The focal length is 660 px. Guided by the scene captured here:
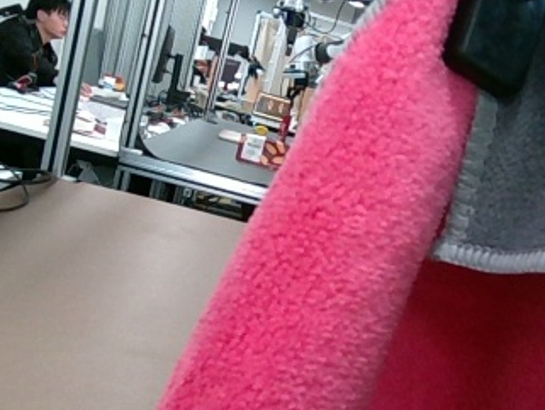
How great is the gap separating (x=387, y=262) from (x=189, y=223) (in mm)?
1207

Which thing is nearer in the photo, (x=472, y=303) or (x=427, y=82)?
(x=427, y=82)

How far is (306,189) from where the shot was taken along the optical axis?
176 mm

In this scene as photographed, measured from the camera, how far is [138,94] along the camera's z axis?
1968 millimetres

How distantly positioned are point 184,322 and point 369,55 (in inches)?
27.27

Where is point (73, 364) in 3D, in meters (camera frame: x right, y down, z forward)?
(-0.194, 0.158, 0.660)

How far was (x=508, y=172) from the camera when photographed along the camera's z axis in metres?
0.187

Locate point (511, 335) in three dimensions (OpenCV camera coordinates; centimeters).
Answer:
(8.3, 4.6, 22.1)

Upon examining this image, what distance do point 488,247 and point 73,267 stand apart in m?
0.834

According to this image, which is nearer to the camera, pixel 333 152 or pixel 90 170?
pixel 333 152

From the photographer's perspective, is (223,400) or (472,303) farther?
(472,303)

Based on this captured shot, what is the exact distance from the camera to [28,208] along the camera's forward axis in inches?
46.29

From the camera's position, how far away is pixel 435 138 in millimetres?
183

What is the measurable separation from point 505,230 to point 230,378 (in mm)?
86

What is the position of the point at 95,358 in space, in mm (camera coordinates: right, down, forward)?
(-180, 157, 686)

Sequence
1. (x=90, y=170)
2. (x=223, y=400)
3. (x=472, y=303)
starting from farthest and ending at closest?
(x=90, y=170) → (x=472, y=303) → (x=223, y=400)

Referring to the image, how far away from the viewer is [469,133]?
18.9 centimetres

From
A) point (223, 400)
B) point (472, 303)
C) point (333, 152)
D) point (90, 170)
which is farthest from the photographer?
point (90, 170)

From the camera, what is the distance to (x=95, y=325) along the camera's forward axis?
2.503 ft

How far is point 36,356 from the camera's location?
0.662 metres

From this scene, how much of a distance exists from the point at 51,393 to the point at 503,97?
53.2cm

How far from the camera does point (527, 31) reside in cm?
17.9

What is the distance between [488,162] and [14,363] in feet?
1.852
